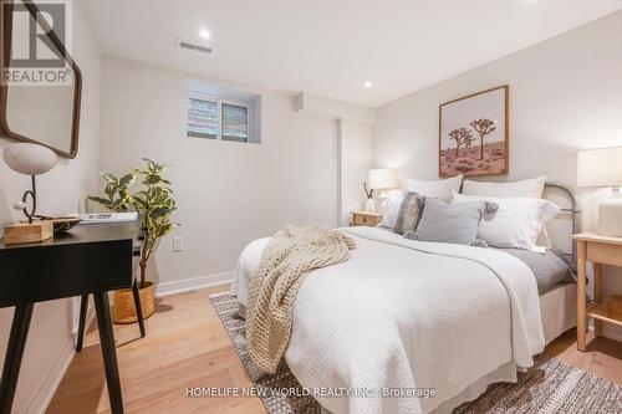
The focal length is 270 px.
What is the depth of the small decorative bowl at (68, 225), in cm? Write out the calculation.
Endpoints: (52, 222), (81, 219)
Actual span ≈ 11.8 cm
Span in pixels = √((81 − 52)² + (222 − 219)²) = 29 px
Depth = focal length × actual span ÷ span in pixels = 270 × 11.8 ÷ 29 = 109.9 cm
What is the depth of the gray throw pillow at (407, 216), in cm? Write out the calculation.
Endpoints: (415, 192), (403, 235)
Actual span ≈ 38.8 cm
Span in pixels = √((415 − 403)² + (235 − 192)²) = 45 px
Depth = focal length × actual span ÷ span in pixels = 270 × 38.8 ÷ 45 = 232.8 cm
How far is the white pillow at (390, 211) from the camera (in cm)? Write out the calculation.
Endpoints: (398, 194), (388, 229)
Actual span ≈ 36.2 cm
Span in pixels = √((398 − 388)² + (229 − 194)²) = 36 px
Depth = focal length × actual span ÷ span in pixels = 270 × 36.2 ÷ 36 = 271.5 cm
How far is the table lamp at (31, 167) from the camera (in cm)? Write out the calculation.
Endpoints: (27, 142), (27, 244)
Actual span ≈ 33.6 cm
Span in pixels = 244 − 142 = 102 px
Depth = focal length × actual span ÷ span in pixels = 270 × 33.6 ÷ 102 = 88.9 cm
